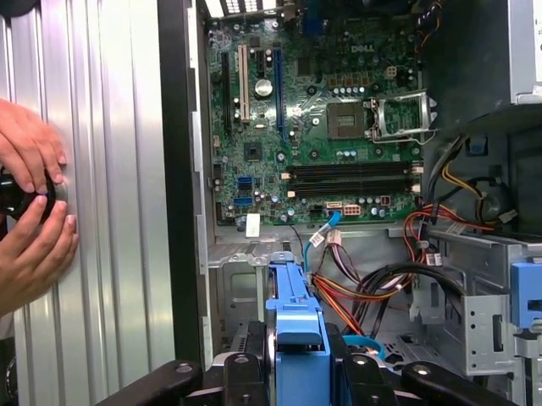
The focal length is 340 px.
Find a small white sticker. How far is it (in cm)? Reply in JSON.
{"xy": [252, 217], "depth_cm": 34.1}
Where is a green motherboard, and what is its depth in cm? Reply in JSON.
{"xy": [296, 158], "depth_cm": 39.3}
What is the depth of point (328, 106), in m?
0.39
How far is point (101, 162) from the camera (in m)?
0.42
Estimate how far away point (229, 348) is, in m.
0.38
